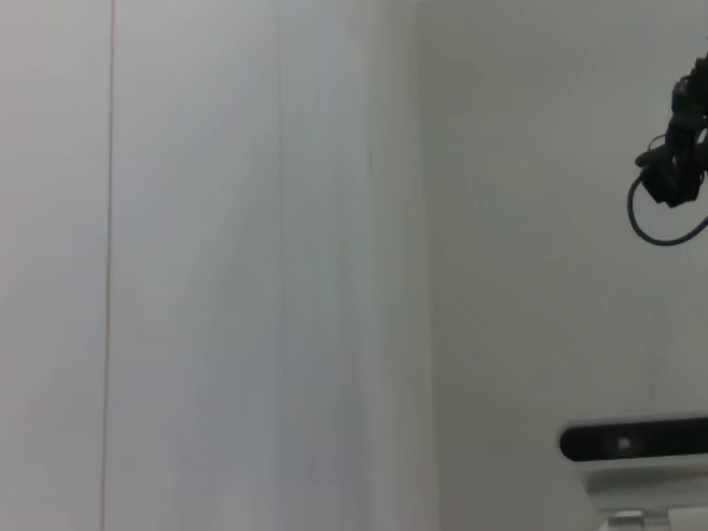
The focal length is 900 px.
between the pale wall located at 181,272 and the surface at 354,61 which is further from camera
That's the surface at 354,61.
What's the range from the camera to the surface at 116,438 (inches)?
The depth is 29in.
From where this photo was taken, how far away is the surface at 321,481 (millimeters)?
I'd say 1170mm.
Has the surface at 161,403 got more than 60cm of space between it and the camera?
yes
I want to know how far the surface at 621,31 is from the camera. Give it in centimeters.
It's about 185cm away.
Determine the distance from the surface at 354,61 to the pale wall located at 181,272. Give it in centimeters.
~73cm
